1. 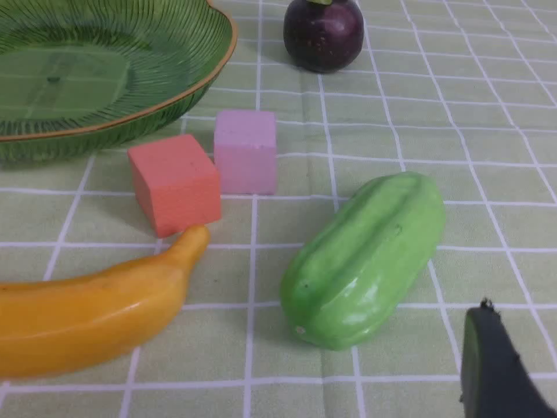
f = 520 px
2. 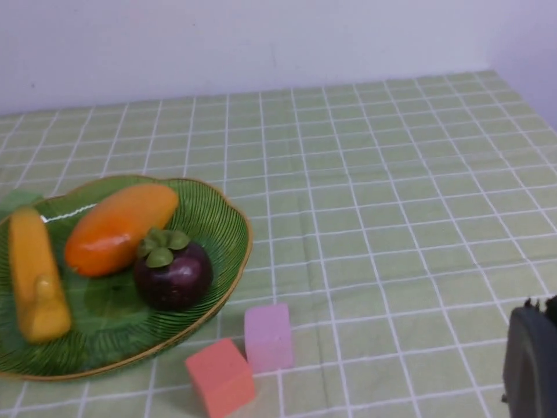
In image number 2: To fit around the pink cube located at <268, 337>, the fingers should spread 4 cm.
